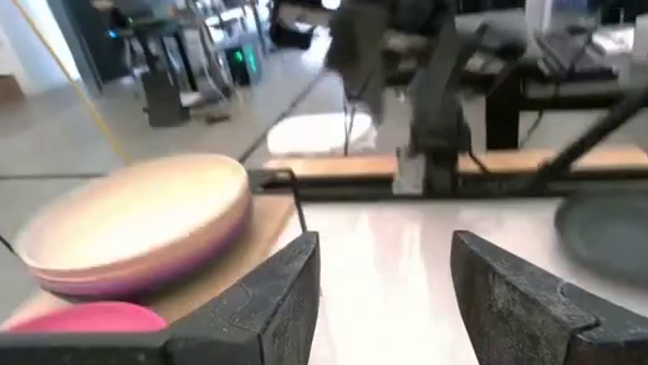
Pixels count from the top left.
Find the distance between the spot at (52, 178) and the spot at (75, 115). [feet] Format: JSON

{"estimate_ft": 5.6}

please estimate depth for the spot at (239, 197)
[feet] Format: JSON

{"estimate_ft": 1.2}

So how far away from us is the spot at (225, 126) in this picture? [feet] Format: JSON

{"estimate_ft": 11.7}

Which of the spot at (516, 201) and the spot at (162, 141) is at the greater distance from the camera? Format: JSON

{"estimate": "spot at (162, 141)"}

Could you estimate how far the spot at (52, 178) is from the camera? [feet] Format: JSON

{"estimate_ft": 10.5}

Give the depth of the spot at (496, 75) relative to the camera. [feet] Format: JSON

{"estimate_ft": 1.0}

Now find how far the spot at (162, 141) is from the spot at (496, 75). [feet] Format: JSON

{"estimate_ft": 11.6}

